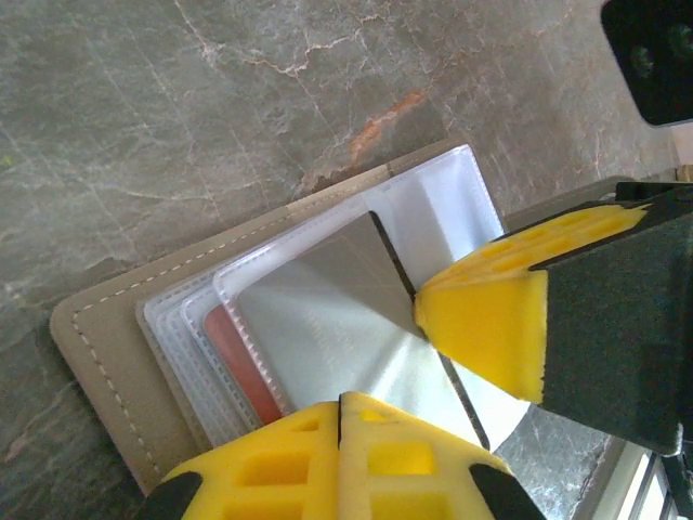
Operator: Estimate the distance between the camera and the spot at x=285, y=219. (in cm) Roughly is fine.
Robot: 11 cm.
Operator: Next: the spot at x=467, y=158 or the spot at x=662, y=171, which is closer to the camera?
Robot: The spot at x=467, y=158.
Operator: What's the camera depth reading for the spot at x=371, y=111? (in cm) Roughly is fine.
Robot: 15 cm.
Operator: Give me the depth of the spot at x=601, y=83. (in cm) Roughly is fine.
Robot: 35 cm.
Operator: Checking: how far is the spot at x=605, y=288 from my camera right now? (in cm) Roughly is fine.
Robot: 10 cm.
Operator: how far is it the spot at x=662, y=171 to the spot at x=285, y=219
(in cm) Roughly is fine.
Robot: 49 cm.
